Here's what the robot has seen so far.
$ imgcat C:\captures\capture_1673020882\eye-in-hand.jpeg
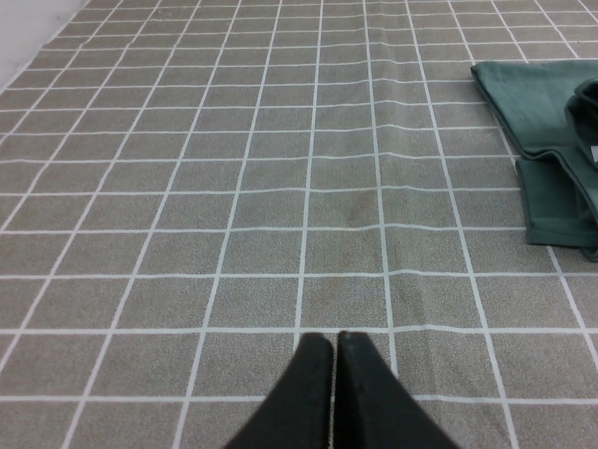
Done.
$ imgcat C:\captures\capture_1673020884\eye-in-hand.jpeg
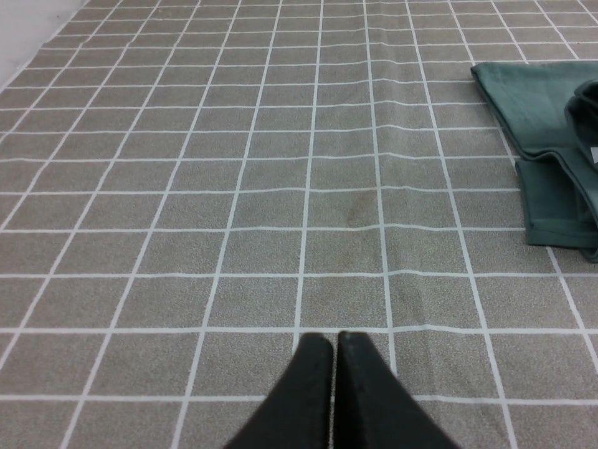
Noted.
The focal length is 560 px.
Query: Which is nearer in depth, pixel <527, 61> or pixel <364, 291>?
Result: Pixel <364, 291>
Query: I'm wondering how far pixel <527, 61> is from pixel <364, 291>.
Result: 32.4cm
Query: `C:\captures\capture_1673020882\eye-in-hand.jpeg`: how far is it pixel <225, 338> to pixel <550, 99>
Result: 32.2cm
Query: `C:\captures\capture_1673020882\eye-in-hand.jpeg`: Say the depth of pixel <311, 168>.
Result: 39.5cm
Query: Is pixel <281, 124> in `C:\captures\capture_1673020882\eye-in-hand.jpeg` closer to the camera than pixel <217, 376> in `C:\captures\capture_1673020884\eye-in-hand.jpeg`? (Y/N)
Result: N
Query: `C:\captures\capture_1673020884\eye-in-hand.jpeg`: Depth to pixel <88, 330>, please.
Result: 29.2cm
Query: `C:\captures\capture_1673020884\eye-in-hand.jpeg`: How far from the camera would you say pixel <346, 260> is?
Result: 32.2cm
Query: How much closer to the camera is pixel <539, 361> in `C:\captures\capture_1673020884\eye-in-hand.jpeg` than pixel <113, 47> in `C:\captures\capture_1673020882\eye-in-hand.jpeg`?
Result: 31.2cm
